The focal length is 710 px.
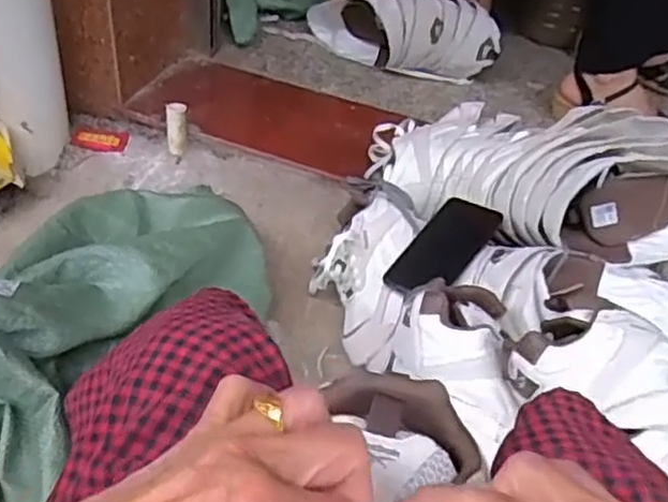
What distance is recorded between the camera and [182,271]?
0.707 m

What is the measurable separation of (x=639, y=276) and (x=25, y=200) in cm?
88.2

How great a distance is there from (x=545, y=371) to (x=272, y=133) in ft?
2.284

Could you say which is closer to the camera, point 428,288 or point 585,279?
point 428,288

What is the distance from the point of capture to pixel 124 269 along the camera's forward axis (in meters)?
0.687

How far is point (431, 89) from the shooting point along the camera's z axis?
49.81 inches

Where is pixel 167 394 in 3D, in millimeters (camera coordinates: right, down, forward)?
(-89, 77, 373)

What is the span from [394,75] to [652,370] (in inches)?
32.28

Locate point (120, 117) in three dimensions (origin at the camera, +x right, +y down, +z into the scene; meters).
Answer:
(-0.359, -0.225, 1.173)

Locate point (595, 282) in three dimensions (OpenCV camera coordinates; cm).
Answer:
(29.3, 3.6, 83.5)

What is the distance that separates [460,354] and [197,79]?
767 millimetres

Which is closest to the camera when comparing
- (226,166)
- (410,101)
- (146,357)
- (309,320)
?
(146,357)

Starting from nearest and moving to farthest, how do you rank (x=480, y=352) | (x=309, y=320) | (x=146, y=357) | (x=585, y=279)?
(x=146, y=357)
(x=480, y=352)
(x=585, y=279)
(x=309, y=320)

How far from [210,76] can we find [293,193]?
32.9 cm

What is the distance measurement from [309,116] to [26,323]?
740 mm

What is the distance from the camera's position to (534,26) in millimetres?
1445

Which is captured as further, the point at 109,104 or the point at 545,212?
the point at 109,104

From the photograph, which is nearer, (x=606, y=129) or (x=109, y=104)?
(x=606, y=129)

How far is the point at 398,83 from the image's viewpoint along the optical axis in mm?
1269

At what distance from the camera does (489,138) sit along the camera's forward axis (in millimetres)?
949

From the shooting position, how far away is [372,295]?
860 millimetres

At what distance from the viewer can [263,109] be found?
1.220m

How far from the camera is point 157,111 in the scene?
1179mm
